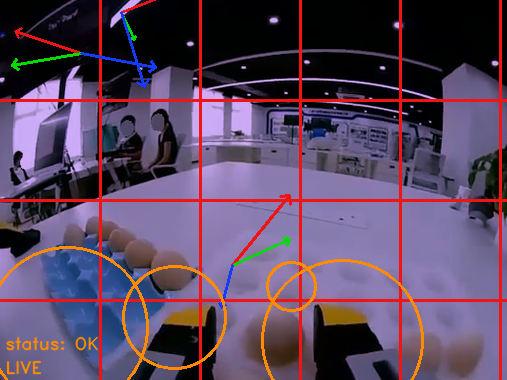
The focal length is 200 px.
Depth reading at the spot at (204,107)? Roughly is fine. approx. 538 centimetres
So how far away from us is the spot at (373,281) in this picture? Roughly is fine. approx. 16 centimetres
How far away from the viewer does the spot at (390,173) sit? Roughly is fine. approx. 208 centimetres
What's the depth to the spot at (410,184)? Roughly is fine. approx. 194 centimetres
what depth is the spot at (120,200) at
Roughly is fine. approx. 50 centimetres
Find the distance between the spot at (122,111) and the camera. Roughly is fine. approx. 379 centimetres
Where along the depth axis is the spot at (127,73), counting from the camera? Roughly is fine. approx. 126 centimetres
